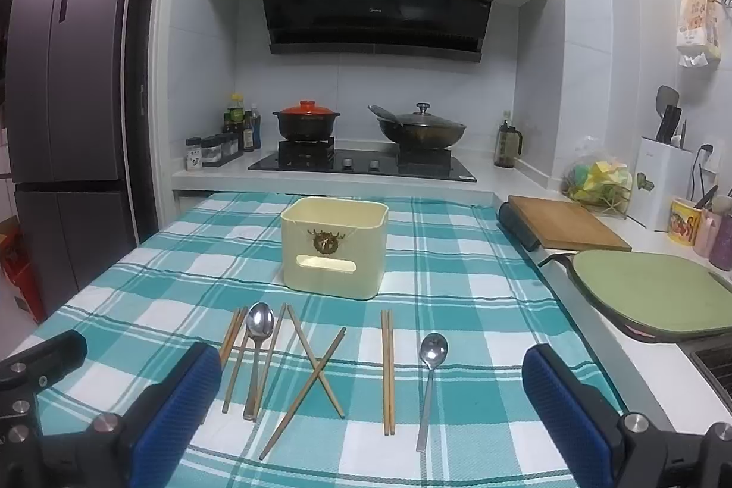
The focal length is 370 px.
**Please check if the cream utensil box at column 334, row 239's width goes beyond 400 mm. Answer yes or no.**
no

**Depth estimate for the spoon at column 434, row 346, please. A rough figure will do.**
About 447 mm.

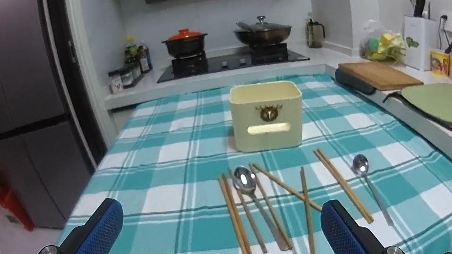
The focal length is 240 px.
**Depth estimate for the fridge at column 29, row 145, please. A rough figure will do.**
About 1004 mm.

